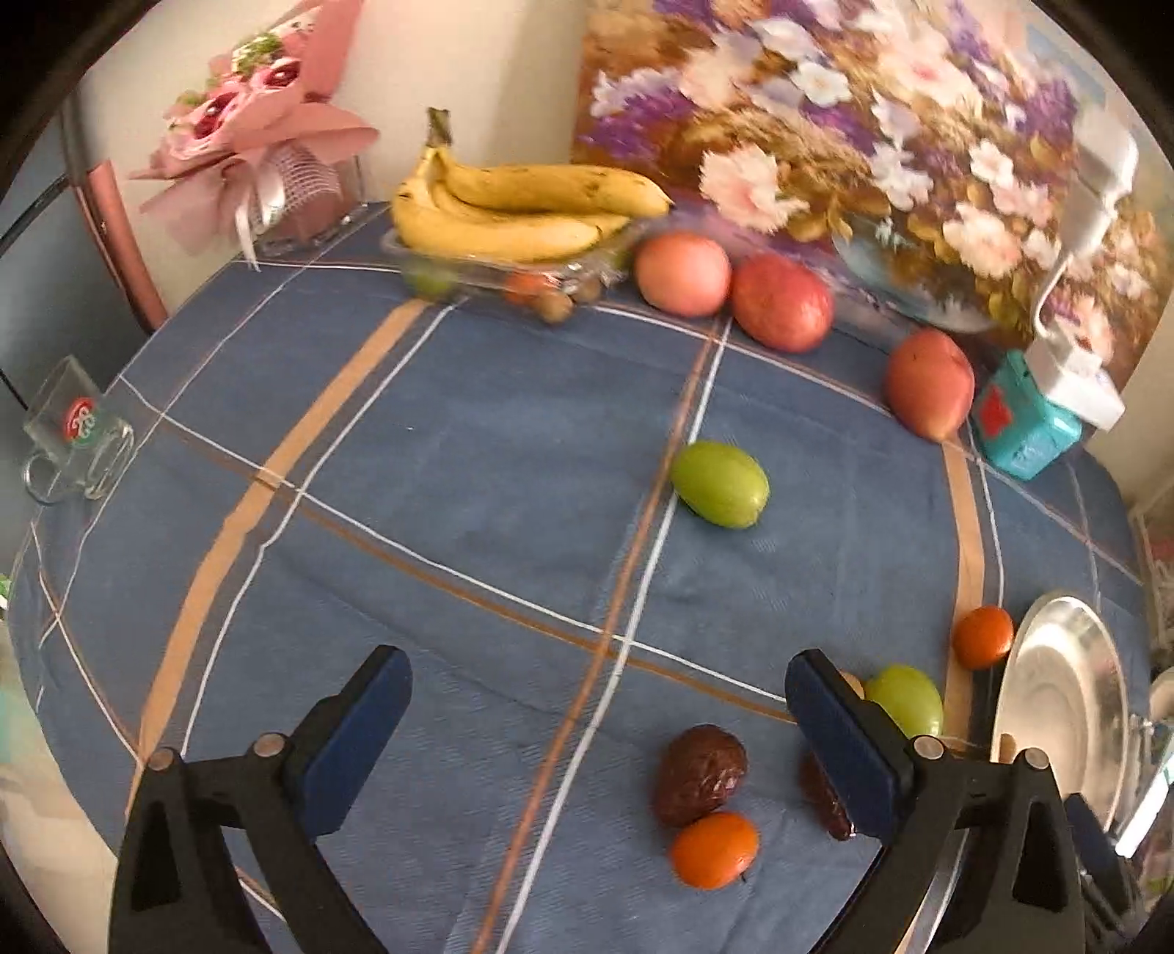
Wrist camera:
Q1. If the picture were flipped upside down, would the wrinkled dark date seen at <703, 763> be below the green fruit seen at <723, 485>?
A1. No

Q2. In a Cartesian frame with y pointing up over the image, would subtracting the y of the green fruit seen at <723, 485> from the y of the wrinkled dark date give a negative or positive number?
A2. Negative

